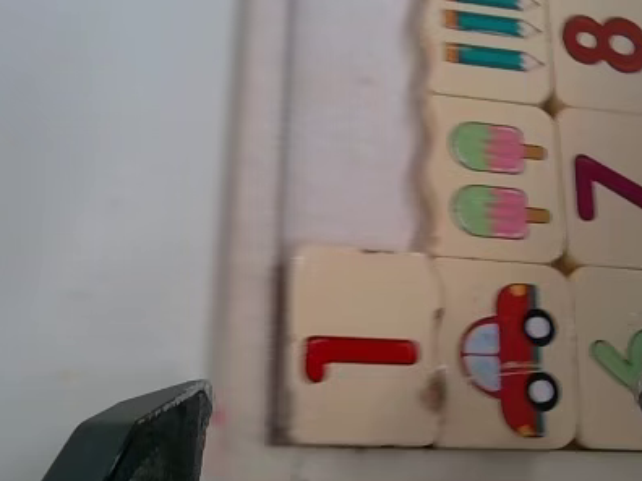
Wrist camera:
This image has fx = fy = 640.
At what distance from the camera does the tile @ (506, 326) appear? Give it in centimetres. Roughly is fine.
The depth is 12 centimetres.
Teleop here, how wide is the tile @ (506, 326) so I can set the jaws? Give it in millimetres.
Best guess: 27 millimetres.
